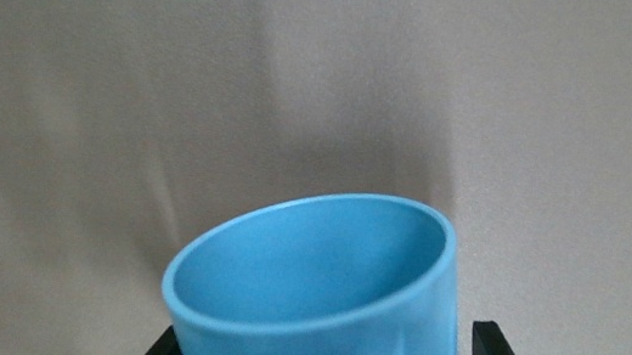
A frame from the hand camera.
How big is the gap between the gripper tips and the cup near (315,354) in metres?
0.064
